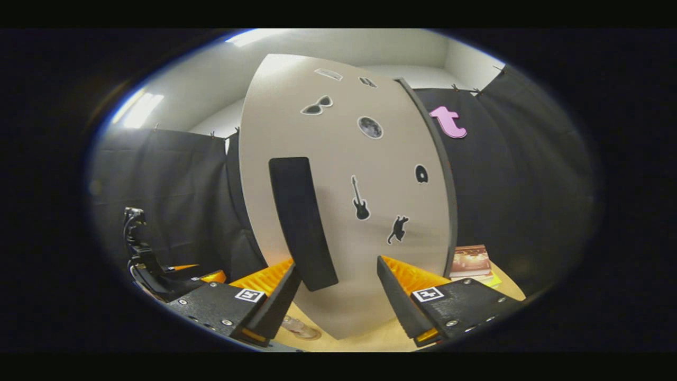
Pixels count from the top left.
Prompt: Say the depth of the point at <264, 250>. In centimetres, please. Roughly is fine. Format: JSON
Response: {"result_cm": 13}

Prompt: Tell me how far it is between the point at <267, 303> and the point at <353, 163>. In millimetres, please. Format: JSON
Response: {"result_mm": 165}

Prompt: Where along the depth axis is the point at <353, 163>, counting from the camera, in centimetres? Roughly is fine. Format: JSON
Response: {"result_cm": 17}

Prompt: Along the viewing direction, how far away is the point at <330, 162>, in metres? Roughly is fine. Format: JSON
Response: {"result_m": 0.16}

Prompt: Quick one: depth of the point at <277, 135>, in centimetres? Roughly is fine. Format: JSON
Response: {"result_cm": 13}

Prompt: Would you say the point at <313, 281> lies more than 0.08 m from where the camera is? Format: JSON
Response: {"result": true}

